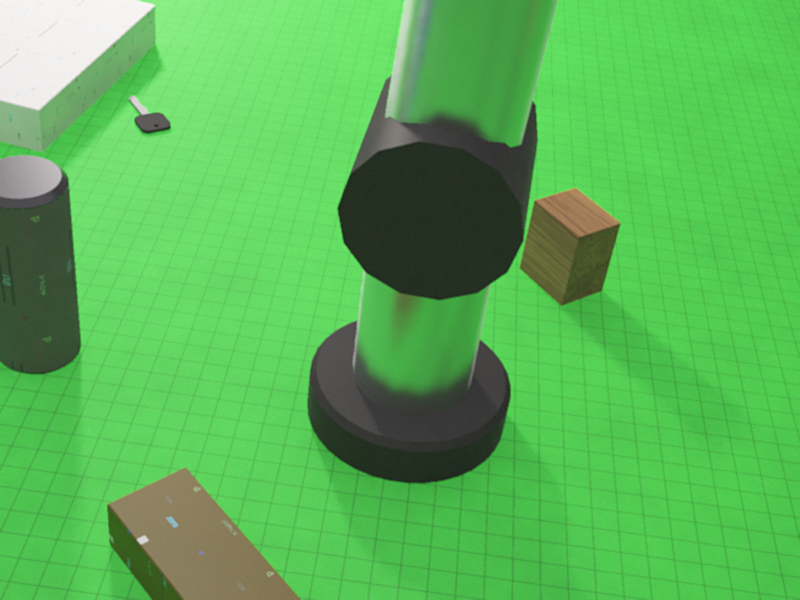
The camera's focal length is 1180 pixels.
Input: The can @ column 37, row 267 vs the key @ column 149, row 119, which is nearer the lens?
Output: the can
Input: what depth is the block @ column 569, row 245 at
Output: around 0.833 m
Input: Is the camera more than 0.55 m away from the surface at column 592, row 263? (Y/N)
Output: Y
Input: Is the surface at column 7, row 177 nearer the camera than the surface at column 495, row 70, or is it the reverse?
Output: the surface at column 495, row 70
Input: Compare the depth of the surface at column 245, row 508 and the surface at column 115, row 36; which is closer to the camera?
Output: the surface at column 245, row 508
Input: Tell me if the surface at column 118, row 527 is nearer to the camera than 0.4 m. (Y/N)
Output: N
